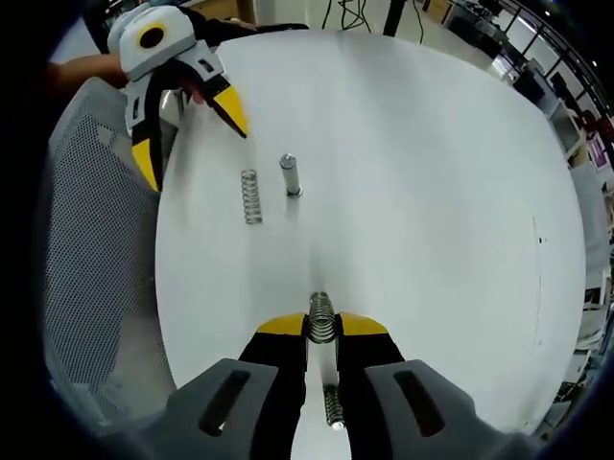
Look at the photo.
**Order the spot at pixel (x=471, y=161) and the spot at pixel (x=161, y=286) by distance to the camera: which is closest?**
the spot at pixel (x=161, y=286)

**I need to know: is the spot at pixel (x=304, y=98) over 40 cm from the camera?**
no

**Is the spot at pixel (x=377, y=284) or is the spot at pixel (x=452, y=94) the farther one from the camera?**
the spot at pixel (x=452, y=94)

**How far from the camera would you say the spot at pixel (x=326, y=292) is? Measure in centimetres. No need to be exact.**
17 cm

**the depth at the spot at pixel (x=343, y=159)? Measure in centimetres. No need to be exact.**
20 cm

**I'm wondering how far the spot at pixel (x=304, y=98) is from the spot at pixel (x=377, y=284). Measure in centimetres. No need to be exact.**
23 cm

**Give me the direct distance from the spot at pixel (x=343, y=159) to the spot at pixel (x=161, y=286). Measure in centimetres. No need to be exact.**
24 cm

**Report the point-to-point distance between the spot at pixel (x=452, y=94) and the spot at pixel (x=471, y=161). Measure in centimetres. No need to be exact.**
15 cm

